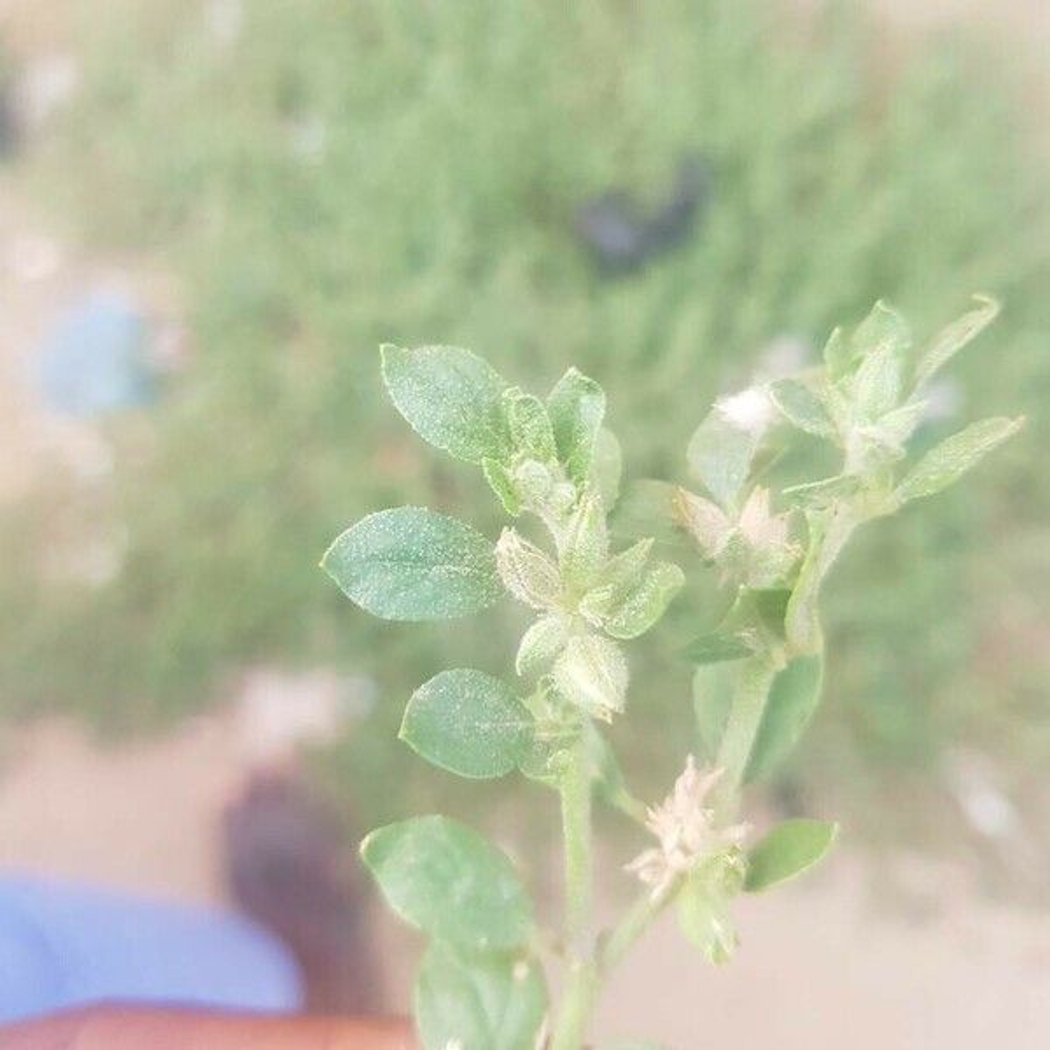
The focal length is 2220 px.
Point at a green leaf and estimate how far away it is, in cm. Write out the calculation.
Pixel: (413, 566)
Opposite edges: (324, 555), (497, 578)
Apparent size = √((497 - 324)² + (578 - 555)²) = 175 px
Real size ≈ 1.3 cm
Depth = focal length · real size / apparent size = 2220 · 1.3 / 175 = 16.5 cm
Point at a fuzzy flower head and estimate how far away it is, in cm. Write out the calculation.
Pixel: (685, 830)
Opposite edges: (653, 896), (718, 769)
Apparent size = √((718 - 653)² + (896 - 769)²) = 143 px
Real size ≈ 1.1 cm
Depth = focal length · real size / apparent size = 2220 · 1.1 / 143 = 17.1 cm
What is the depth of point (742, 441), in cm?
18.3
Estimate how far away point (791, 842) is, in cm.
18.4
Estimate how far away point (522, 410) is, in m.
0.16
